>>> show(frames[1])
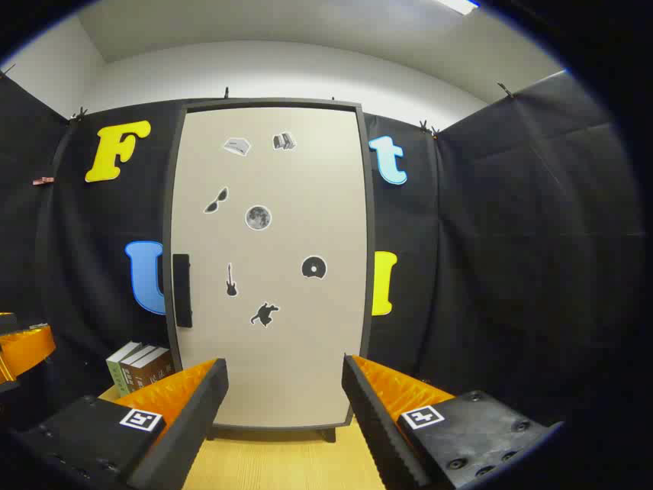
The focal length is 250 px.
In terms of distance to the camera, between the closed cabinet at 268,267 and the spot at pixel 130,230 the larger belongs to the spot at pixel 130,230.
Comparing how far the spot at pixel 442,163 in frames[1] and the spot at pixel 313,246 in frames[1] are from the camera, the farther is the spot at pixel 442,163 in frames[1].
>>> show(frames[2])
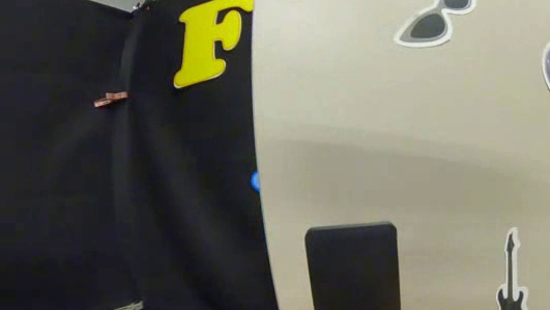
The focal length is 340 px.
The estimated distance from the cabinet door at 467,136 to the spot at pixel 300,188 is 75 millimeters.
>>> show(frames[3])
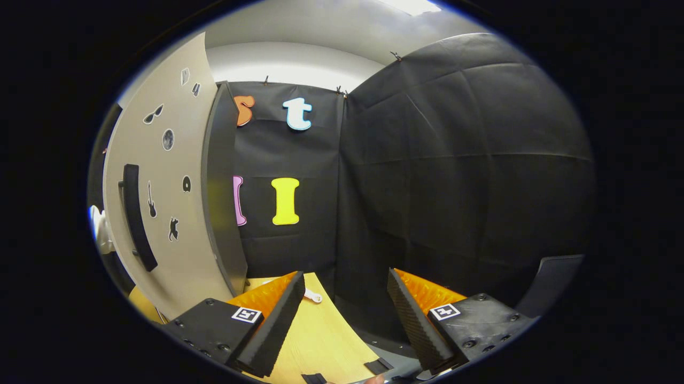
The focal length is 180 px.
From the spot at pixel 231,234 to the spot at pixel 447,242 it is 784 millimeters.
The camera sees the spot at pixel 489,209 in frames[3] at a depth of 351 millimeters.
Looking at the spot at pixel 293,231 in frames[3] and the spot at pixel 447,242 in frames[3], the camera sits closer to the spot at pixel 447,242 in frames[3].
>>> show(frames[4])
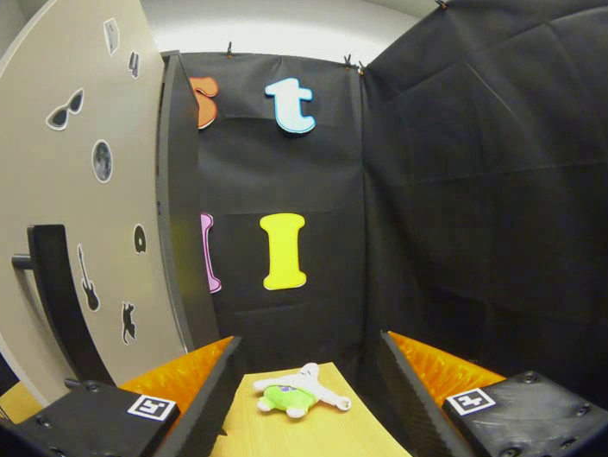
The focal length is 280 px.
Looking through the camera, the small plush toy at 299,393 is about 583 millimeters away.
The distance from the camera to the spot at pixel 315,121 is 1002 millimeters.
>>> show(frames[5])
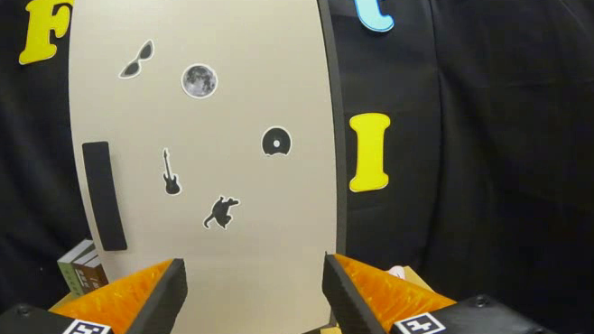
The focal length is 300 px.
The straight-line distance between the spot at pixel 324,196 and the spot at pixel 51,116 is 697 millimeters.
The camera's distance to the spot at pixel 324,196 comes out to 427 millimeters.
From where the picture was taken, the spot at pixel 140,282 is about 113 millimeters away.
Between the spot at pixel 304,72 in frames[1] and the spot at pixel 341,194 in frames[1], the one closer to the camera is the spot at pixel 341,194 in frames[1].
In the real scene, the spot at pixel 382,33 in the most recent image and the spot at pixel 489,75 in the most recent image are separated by 434 millimeters, point to point.
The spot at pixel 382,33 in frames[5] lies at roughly 935 millimeters from the camera.
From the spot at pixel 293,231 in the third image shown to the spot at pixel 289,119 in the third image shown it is 774 millimeters.
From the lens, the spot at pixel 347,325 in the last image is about 109 millimeters away.
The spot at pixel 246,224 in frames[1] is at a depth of 397 millimeters.
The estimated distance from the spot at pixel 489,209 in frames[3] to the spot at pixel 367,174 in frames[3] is 615 millimeters.
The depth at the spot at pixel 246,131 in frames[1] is 403 millimeters.
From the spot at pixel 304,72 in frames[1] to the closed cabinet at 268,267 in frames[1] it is 1386 millimeters.
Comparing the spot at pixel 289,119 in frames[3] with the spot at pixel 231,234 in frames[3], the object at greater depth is the spot at pixel 289,119 in frames[3].
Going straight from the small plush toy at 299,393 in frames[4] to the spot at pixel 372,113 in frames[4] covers 1114 millimeters.
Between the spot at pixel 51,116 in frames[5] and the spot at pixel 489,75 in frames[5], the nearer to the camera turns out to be the spot at pixel 51,116 in frames[5].
